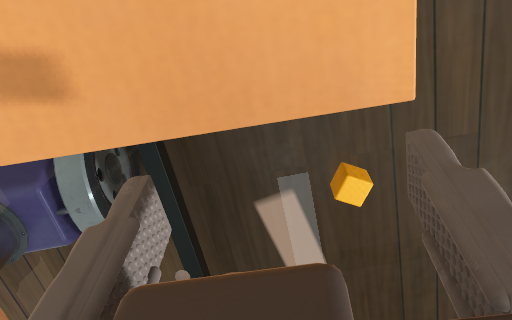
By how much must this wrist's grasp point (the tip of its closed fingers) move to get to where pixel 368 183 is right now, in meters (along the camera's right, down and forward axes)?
(0.095, 0.012, 0.219)

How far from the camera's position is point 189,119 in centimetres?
23.6

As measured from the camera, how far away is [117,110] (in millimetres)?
233

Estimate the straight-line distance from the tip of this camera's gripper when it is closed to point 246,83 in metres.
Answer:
0.088

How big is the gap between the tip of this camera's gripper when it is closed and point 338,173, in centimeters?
24.6

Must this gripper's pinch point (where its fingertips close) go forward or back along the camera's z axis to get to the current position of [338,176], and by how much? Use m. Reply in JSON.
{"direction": "forward", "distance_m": 0.234}

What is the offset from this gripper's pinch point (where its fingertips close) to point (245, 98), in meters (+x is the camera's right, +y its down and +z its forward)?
(-0.015, -0.044, 0.073)

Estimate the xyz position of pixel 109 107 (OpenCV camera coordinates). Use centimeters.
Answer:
(-8.3, -3.0, 23.3)

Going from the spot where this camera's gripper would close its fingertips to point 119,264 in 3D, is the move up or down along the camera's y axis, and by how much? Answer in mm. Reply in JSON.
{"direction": "down", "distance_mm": 21}

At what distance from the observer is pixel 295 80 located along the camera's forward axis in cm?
22.6

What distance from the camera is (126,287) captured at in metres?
0.125

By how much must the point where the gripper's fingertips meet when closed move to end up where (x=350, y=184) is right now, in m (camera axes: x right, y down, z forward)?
(0.078, 0.013, 0.219)

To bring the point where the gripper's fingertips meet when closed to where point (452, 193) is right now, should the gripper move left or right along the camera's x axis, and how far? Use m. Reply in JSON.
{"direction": "right", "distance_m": 0.044}

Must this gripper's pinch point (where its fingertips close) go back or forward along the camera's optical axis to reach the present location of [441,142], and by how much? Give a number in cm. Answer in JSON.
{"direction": "back", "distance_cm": 2.5}

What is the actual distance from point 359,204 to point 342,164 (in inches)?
1.61

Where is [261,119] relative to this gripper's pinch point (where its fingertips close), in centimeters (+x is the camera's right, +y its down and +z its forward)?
(-0.6, -3.3, 7.9)

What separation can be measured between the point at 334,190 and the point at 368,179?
0.033 meters

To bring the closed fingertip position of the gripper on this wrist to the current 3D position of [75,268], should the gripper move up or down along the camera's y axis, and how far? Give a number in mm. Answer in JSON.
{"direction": "down", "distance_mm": 21}

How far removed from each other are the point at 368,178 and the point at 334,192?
3.4 cm

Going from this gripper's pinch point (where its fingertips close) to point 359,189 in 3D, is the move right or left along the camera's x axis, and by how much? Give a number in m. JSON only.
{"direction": "right", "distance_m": 0.087}
